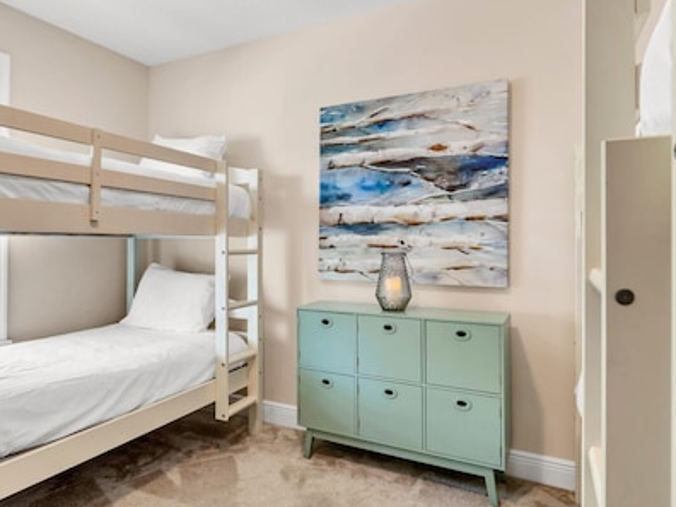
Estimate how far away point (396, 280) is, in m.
2.311
